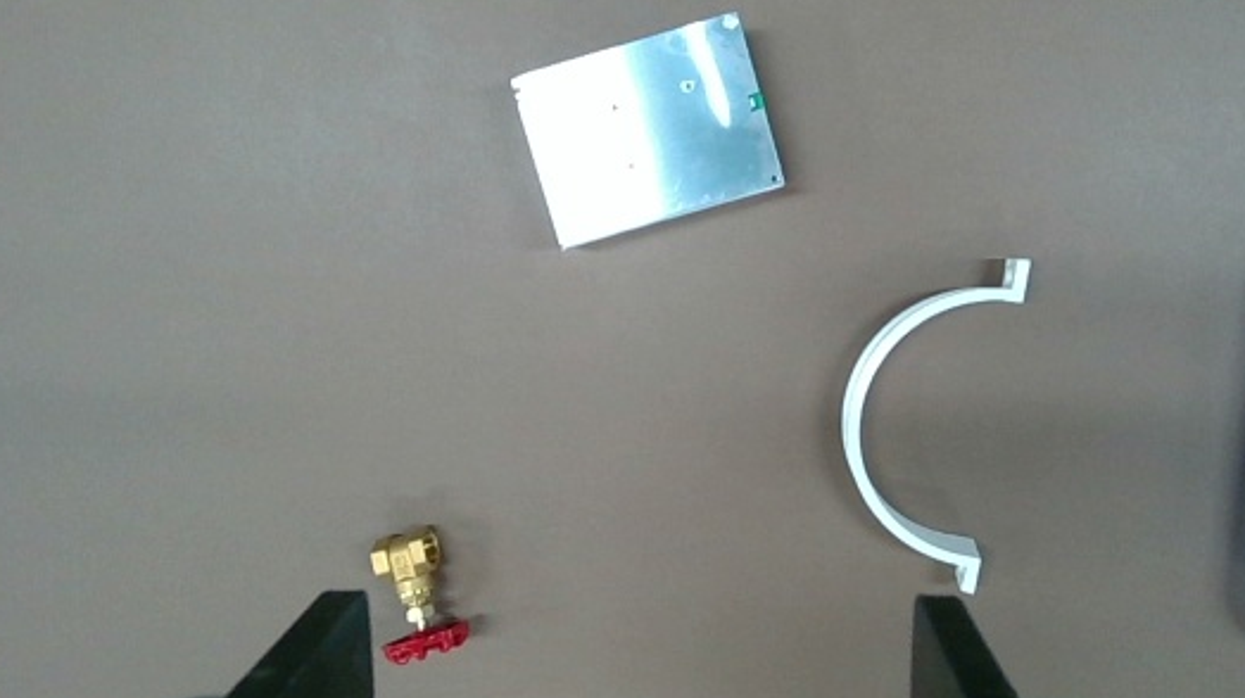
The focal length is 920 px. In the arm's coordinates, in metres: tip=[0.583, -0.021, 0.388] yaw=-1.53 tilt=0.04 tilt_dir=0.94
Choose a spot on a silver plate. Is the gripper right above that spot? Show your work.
Silver plate: at (647, 131)
Spot straight below the gripper: (701, 357)
Offset right in the picture ≈ -0.027 m
Offset up in the picture ≈ 0.131 m
Picture right, in the arm's axes = (cos(yaw), sin(yaw)) = (cos(-1.53), sin(-1.53)) = (0.041, -0.999)
Picture up, in the arm's axes = (-sin(yaw), cos(yaw)) = (0.999, 0.041)
Move = offset right * picture right + offset up * picture up = -0.027 * (0.041, -0.999) + 0.131 * (0.999, 0.041) = (0.130, 0.032) m
New position = tip + move = (0.583, -0.021) + (0.130, 0.032) = (0.713, 0.011) m
Length of the move = sqrt(0.130^2 + 0.032^2) = 0.134 m
Lined up (within 0.02 m)? 0.134 >= 0.02, so no
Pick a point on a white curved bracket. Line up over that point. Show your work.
White curved bracket: at (942, 547)
Spot straight below the gripper: (701, 357)
Offset right in the picture ≈ 0.141 m
Offset up in the picture ≈ -0.112 m
Picture right, in the arm's axes = (cos(yaw), sin(yaw)) = (cos(-1.53), sin(-1.53)) = (0.041, -0.999)
Picture up, in the arm's axes = (-sin(yaw), cos(yaw)) = (0.999, 0.041)
Move = offset right * picture right + offset up * picture up = 0.141 * (0.041, -0.999) + (-0.112) * (0.999, 0.041) = (-0.106, -0.145) m
New position = tip + move = (0.583, -0.021) + (-0.106, -0.145) = (0.477, -0.166) m
Length of the move = sqrt((-0.106)^2 + (-0.145)^2) = 0.180 m
Lined up to begin with (within 0.02 m)? 0.180 >= 0.02, so no
